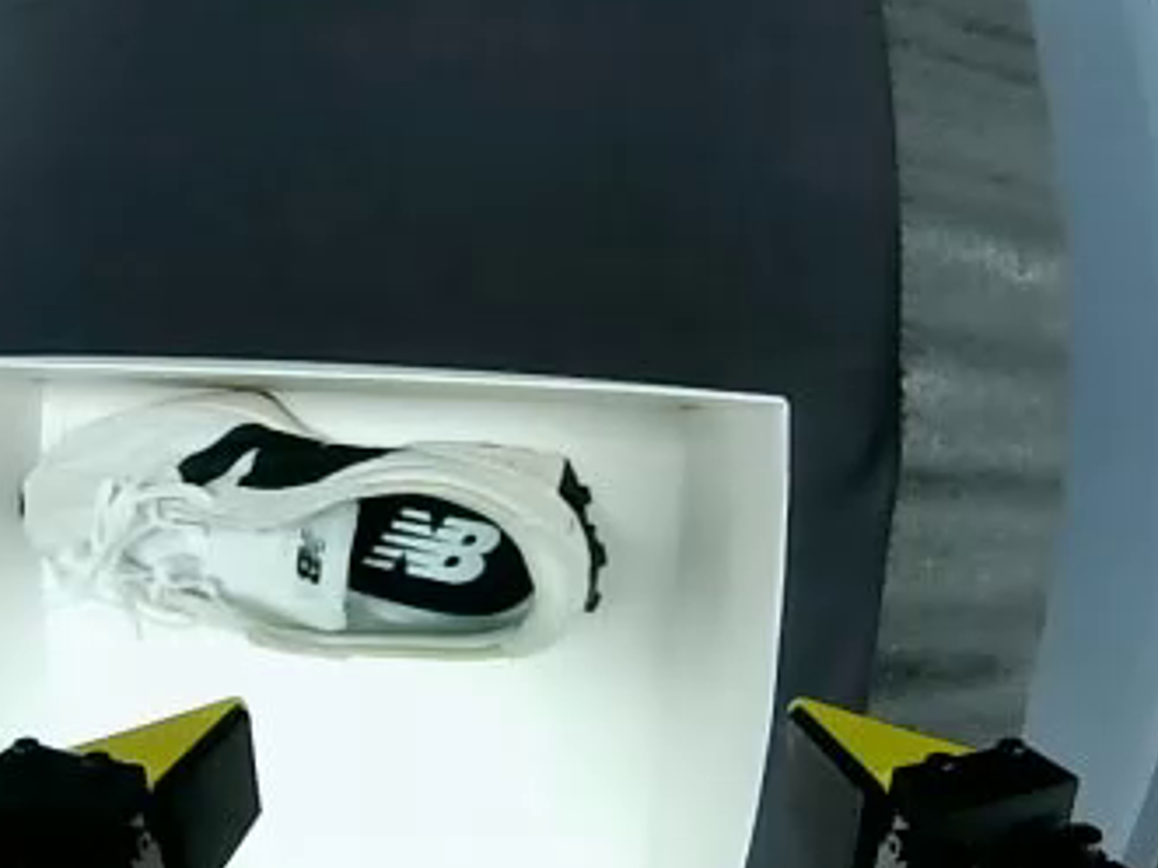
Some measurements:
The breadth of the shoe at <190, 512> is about 8.9 centimetres.
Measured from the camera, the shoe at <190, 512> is 28.9 centimetres away.
